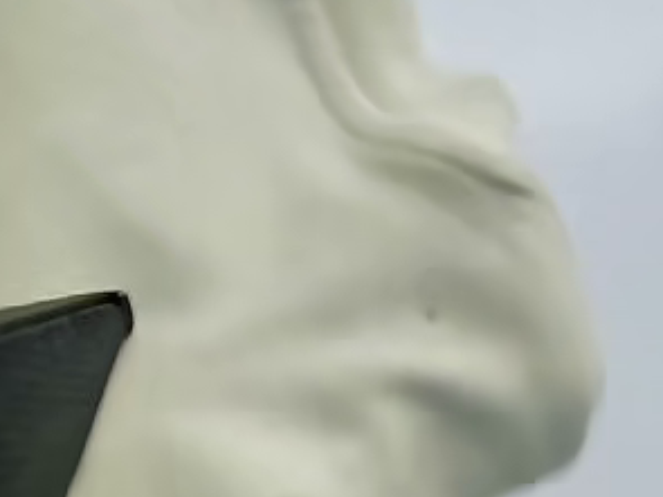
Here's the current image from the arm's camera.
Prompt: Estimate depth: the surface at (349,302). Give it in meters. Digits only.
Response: 0.112

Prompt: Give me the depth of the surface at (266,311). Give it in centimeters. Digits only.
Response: 10.9

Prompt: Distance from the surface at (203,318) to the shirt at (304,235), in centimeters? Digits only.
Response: 2.1

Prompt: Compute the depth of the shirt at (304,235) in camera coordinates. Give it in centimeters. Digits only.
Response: 11.7

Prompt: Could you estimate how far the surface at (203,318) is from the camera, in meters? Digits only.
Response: 0.107

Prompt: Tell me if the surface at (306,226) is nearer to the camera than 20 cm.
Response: Yes.

